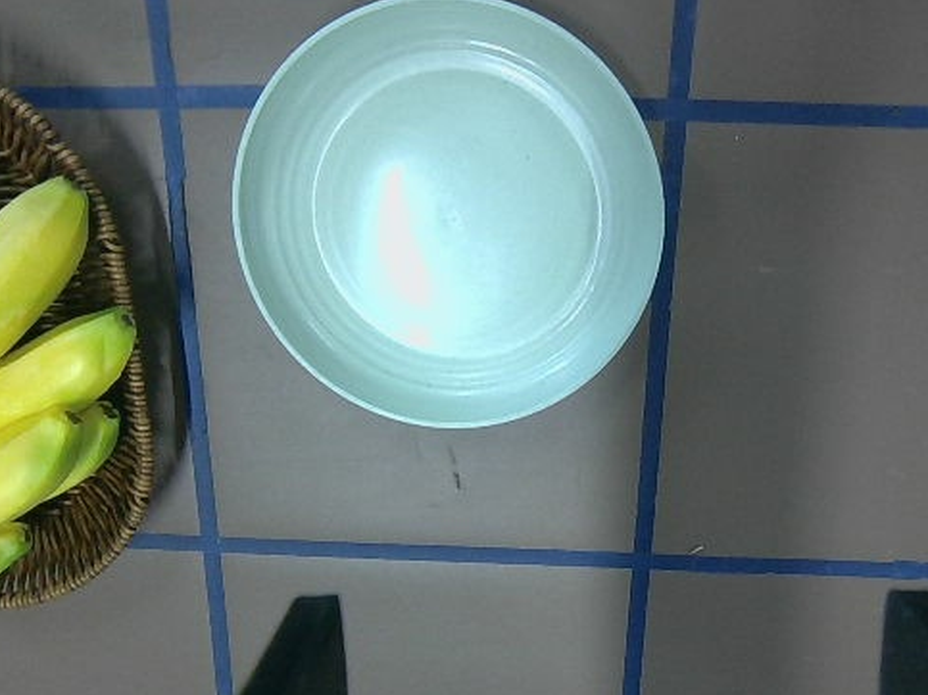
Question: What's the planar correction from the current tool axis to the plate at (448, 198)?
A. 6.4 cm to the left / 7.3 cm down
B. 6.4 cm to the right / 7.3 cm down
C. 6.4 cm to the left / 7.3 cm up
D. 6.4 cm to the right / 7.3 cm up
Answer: C

